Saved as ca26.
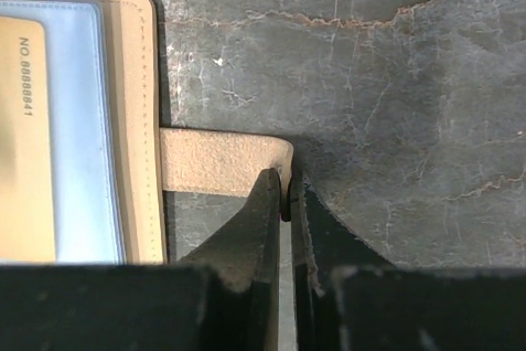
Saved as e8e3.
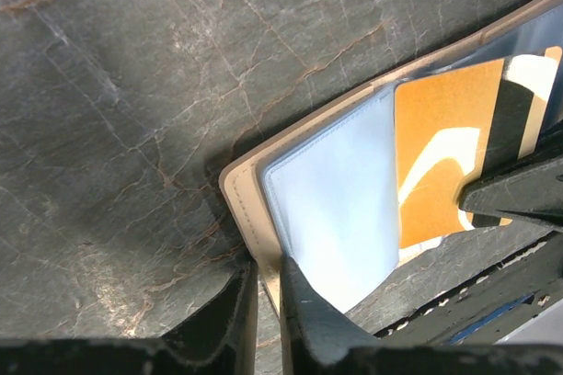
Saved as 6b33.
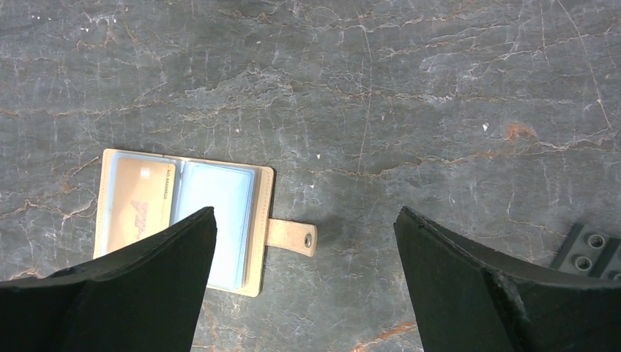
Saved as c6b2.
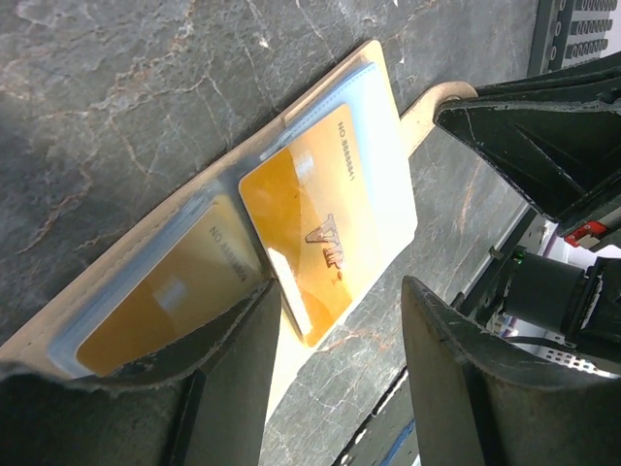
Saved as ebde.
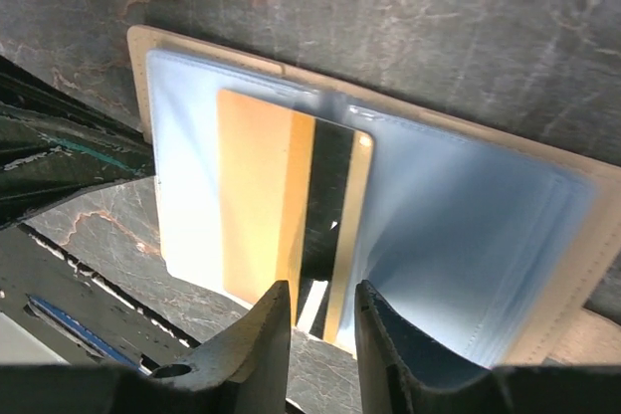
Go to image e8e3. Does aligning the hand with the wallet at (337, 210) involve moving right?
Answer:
yes
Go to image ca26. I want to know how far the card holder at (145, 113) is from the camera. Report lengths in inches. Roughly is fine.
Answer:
6
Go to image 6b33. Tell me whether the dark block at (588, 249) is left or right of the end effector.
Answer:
right
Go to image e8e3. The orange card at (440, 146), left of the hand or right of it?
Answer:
right
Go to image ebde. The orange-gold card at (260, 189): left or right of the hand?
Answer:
left
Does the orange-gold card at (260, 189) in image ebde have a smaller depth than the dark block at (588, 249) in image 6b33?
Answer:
yes
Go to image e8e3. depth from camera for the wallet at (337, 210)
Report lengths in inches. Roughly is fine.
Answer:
6
